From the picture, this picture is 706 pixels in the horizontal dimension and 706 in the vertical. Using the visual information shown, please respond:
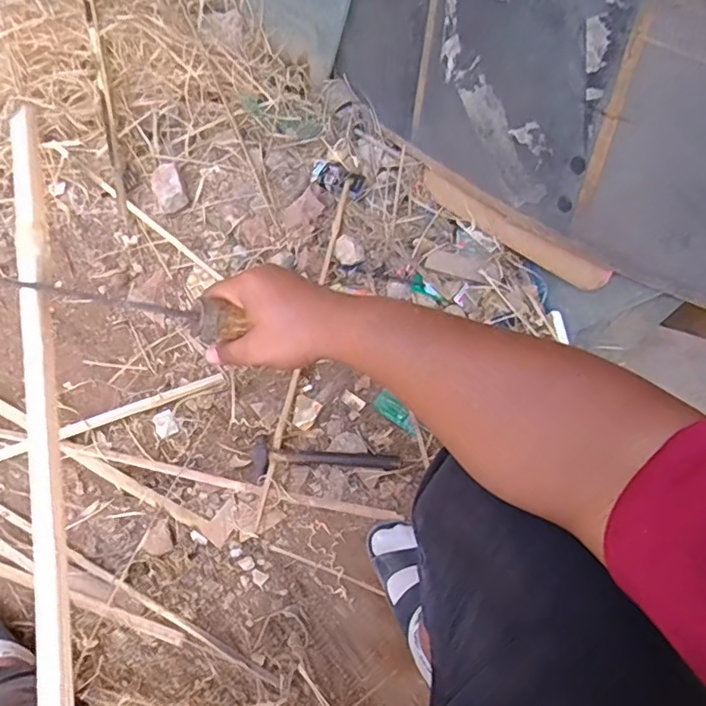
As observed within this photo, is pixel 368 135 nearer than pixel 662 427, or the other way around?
pixel 662 427

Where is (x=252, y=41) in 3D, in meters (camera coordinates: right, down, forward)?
(-0.251, -0.766, 1.437)

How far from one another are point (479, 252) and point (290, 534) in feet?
2.05

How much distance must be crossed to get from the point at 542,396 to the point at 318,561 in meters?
0.56

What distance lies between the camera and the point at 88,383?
0.98m

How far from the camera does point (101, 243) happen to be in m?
1.17

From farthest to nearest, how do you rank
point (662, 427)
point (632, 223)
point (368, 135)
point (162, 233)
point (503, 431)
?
1. point (368, 135)
2. point (162, 233)
3. point (632, 223)
4. point (503, 431)
5. point (662, 427)

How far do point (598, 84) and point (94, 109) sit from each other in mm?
1044

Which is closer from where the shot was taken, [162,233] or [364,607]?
[364,607]

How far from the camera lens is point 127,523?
83.0 cm

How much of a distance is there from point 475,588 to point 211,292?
0.992ft

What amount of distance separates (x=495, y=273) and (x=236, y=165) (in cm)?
61.0

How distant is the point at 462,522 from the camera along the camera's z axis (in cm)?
40.9

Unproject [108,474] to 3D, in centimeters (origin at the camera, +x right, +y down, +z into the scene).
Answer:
(-38.8, 19.4, 86.1)

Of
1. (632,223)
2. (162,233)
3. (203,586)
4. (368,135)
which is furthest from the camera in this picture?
(368,135)

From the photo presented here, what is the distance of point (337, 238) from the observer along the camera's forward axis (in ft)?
3.64

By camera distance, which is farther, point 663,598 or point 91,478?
point 91,478

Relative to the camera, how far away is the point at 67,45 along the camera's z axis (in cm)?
127.3

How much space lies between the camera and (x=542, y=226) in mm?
958

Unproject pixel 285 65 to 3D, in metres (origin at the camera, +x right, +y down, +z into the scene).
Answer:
(-0.165, -0.691, 1.402)

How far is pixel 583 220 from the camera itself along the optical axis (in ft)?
2.92

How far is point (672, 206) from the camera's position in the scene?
2.647ft

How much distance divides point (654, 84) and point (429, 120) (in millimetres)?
459
